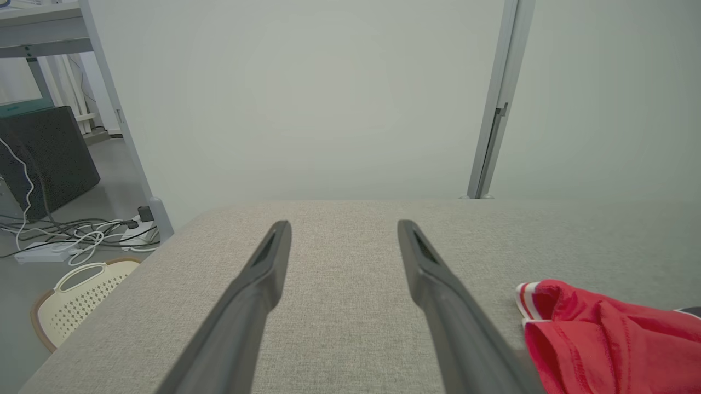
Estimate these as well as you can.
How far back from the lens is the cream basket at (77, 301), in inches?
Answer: 24.8 in
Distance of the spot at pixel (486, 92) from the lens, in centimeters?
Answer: 66.8 cm
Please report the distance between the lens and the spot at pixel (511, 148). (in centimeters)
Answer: 73.8 cm
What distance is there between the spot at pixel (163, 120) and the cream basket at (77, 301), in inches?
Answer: 20.1 in
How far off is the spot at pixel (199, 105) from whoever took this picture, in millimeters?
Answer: 690 mm
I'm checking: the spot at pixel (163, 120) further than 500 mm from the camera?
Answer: yes
